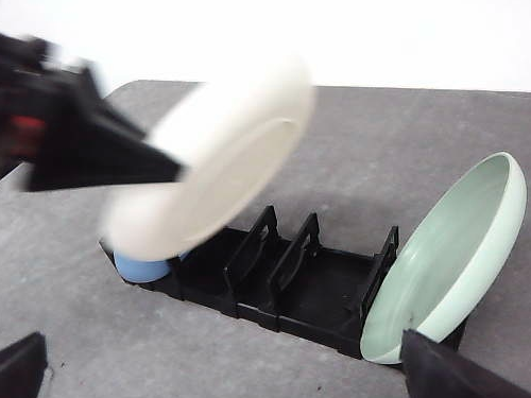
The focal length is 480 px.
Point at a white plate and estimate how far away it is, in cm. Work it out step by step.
Location: (220, 159)
Endpoints: (116, 250), (305, 61)
Size in pixels = √((305 - 116)² + (250 - 61)²) = 267 px
Real size ≈ 18.8 cm
Depth = focal length × real size / size in pixels = 480 × 18.8 / 267 = 33.8 cm
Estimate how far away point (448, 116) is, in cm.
68.5
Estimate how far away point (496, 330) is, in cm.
44.0
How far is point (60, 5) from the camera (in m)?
1.089
